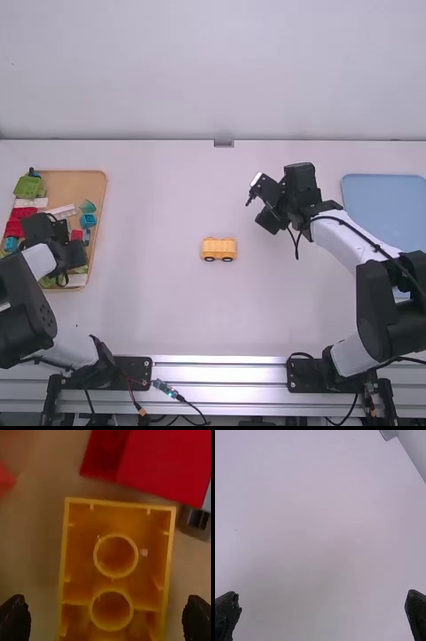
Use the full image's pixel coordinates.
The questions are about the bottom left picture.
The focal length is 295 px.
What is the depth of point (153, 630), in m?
0.087
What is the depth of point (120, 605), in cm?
9.0
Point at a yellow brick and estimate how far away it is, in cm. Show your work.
Position in the image: (116, 582)
Edge pixels: (58, 589), (167, 597)
Span in the image = √((167 − 58)² + (597 − 589)²) = 109 px
True span ≈ 3.2 cm
Depth = focal length × true span ÷ span in the image = 295 × 3.2 ÷ 109 = 8.7 cm
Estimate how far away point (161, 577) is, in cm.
8.7
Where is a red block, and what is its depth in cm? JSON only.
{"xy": [172, 443], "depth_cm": 8.1}
